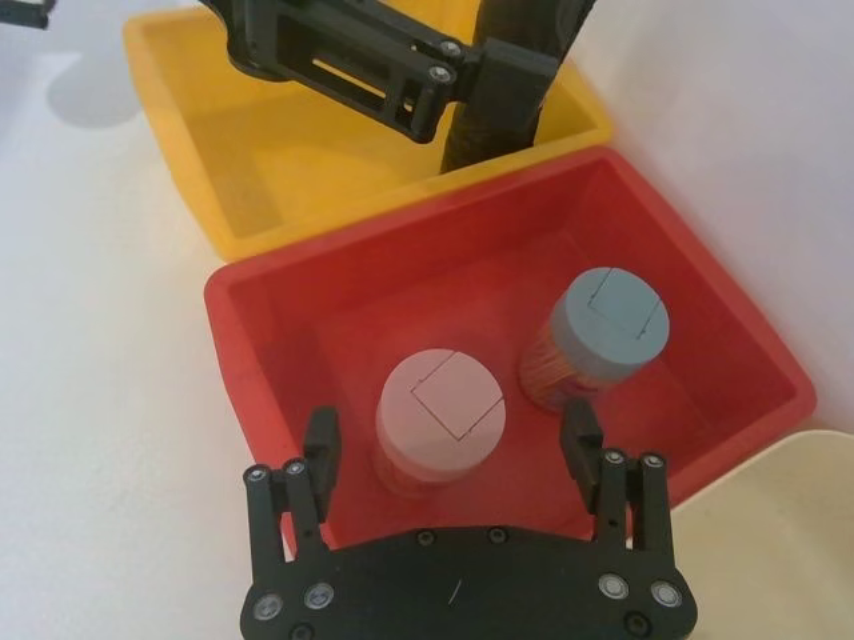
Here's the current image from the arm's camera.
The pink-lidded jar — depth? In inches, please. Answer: 8.0
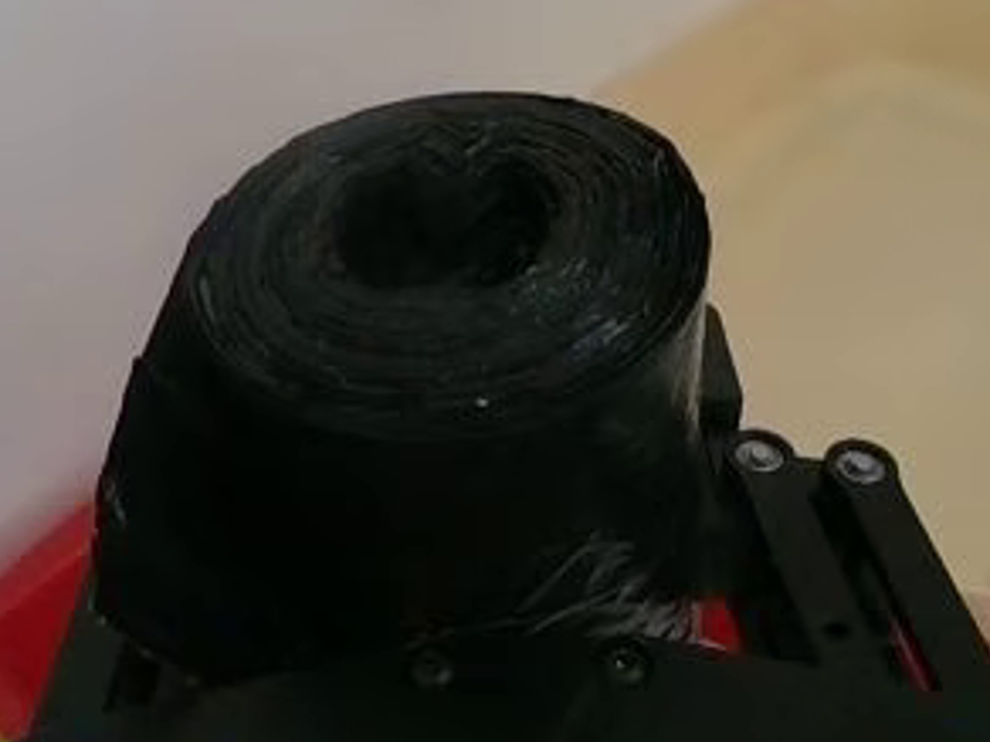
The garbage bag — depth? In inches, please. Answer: 4.7
